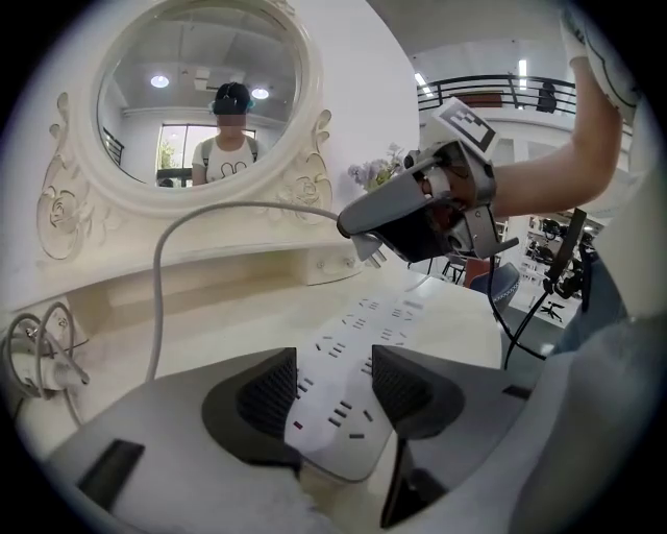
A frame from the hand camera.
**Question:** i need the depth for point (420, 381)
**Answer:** About 5.1 cm.

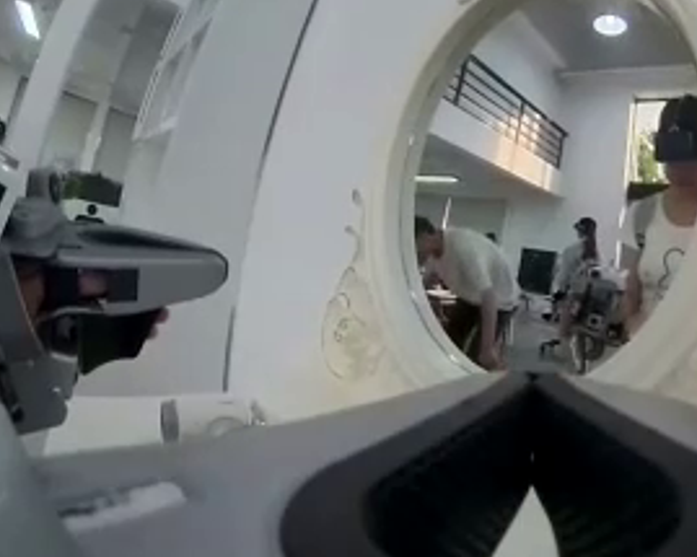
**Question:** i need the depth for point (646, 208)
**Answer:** About 32.3 cm.

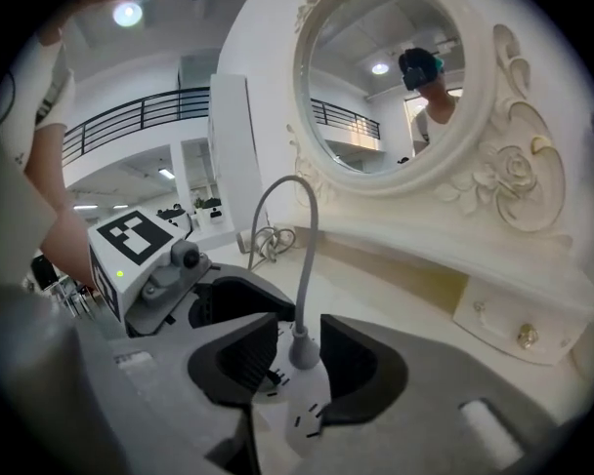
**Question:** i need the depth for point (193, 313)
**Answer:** About 10.6 cm.

